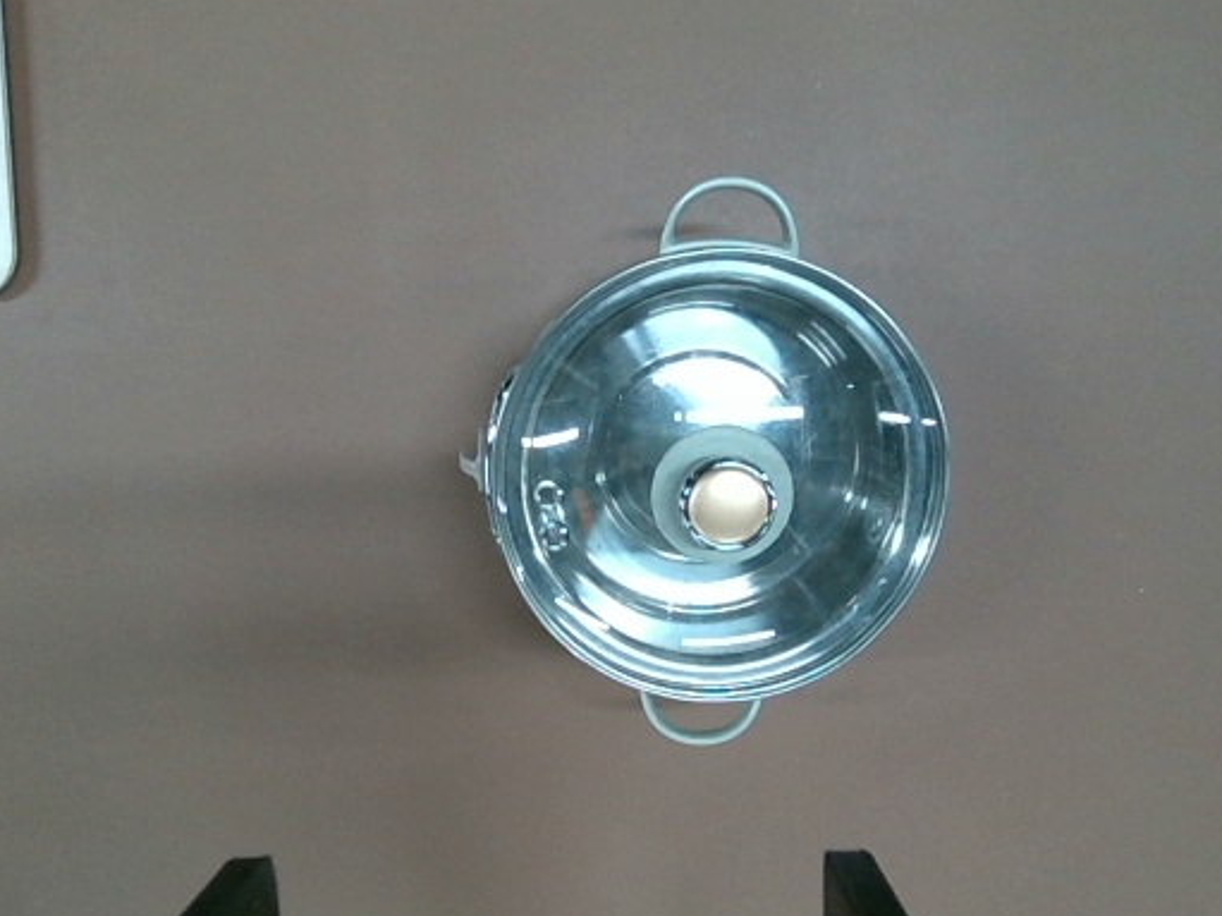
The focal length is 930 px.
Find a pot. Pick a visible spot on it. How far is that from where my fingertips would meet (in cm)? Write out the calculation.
Where the fingertips would meet: pixel (552, 869), depth ≈ 16.4 cm
Pot: pixel (711, 462), depth ≈ 44.3 cm
Ahead = object depth − fingertip depth = 44.3 − 16.4 = 27.9 cm
Right of the fingertips ≈ 5.8 cm
Down from the fingertips ≈ -9.3 cm
Straight-line distance = √(ahead² + right² + down²) = √(27.9² + 5.8² + (-9.3)²) = 30.0 cm
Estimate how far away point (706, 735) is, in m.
0.62
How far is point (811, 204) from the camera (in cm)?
57.9
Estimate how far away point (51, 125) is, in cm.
57.6
